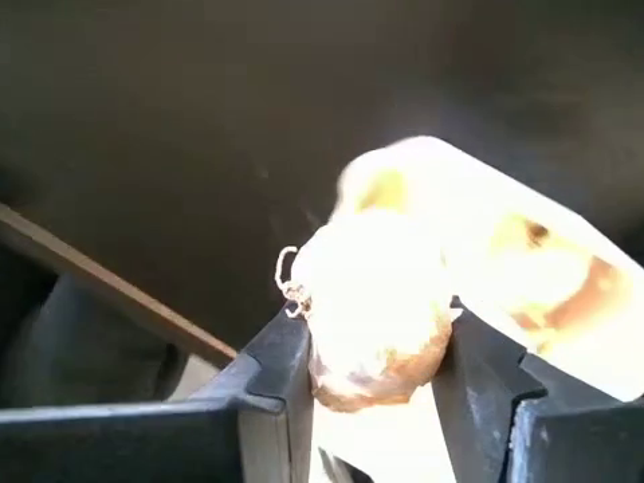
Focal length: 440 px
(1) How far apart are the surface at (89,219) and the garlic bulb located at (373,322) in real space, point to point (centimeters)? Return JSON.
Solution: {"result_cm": 32.3}
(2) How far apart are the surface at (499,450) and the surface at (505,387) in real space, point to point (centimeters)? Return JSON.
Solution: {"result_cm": 1.0}
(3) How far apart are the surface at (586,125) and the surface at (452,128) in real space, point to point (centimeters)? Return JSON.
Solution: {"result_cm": 6.5}
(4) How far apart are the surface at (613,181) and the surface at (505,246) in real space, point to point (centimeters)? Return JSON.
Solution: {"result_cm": 6.7}
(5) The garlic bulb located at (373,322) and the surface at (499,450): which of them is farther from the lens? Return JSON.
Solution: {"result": "garlic bulb located at (373,322)"}
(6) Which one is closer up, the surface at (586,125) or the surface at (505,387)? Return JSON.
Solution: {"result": "surface at (505,387)"}
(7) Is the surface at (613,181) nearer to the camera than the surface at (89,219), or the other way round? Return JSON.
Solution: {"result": "surface at (613,181)"}
